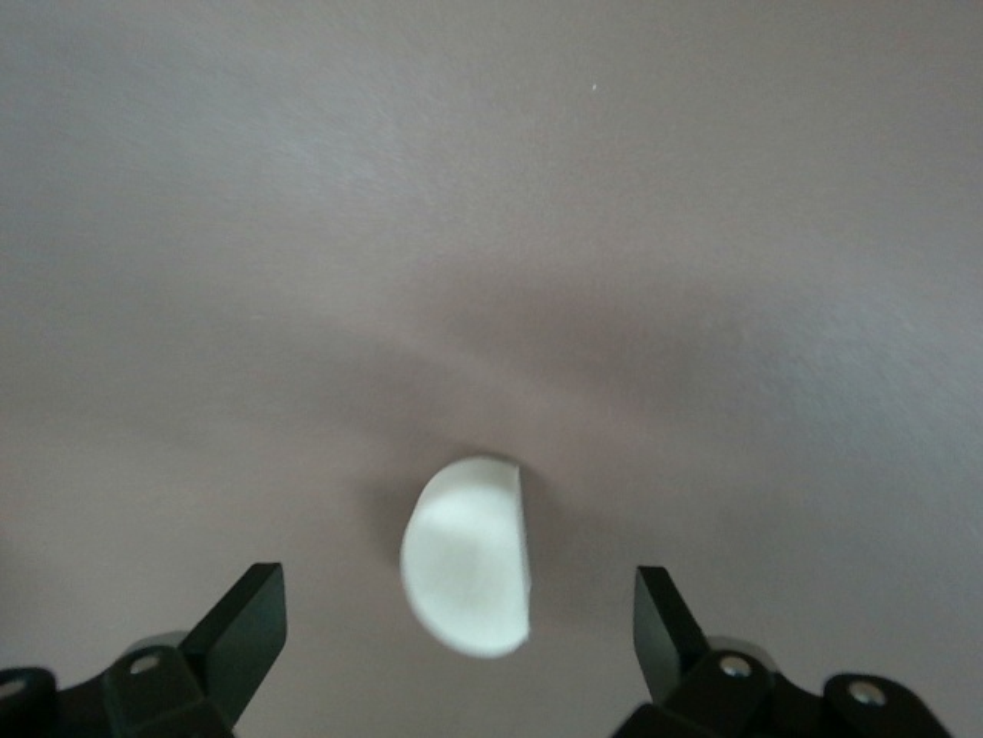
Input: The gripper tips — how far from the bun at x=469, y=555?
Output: 33 millimetres
